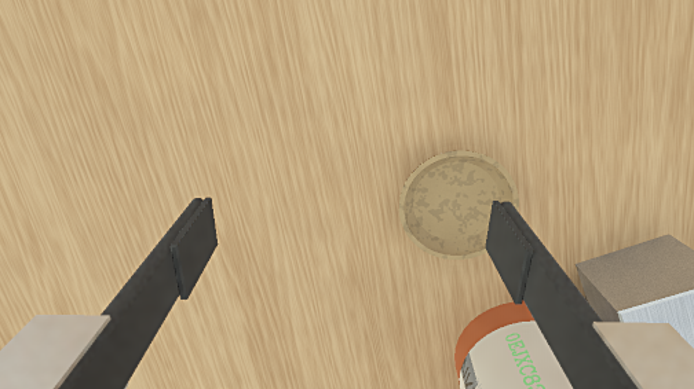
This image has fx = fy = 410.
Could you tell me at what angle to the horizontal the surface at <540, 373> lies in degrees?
about 90°

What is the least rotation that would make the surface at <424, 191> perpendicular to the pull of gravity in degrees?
about 0°

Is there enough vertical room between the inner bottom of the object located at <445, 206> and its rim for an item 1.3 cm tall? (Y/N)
N

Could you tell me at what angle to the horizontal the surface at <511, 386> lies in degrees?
about 90°

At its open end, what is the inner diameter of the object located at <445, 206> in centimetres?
about 4.7 cm

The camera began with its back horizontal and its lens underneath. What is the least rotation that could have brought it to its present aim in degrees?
about 21°

